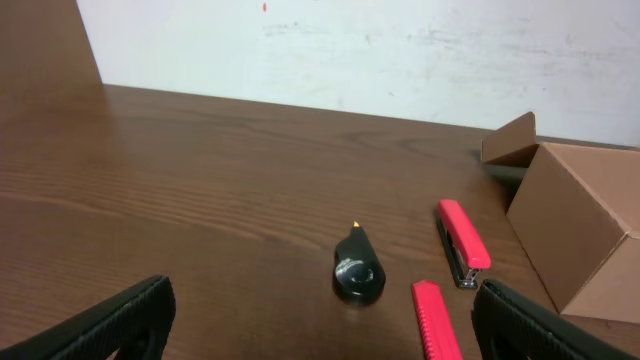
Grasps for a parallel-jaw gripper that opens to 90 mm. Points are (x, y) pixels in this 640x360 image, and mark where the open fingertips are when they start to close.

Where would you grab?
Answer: [[444, 271], [489, 277]]

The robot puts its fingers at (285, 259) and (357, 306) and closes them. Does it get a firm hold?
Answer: No

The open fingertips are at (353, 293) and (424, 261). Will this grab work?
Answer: No

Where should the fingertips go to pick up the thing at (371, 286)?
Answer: [[320, 263], [380, 255]]

